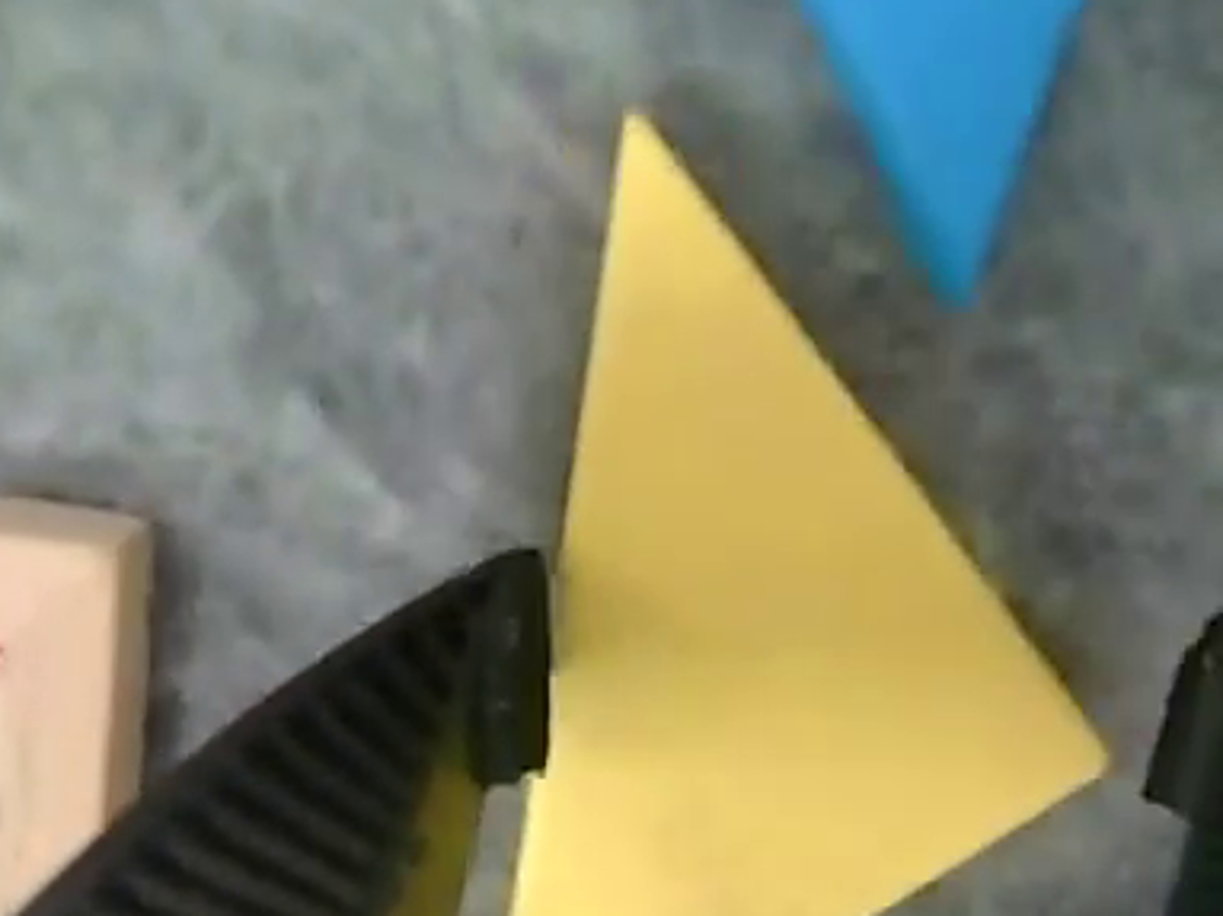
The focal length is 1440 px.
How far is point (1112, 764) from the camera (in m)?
0.132
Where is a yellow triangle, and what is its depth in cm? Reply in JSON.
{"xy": [803, 713], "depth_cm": 12.6}
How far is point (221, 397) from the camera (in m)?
0.129
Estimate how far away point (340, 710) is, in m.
0.104
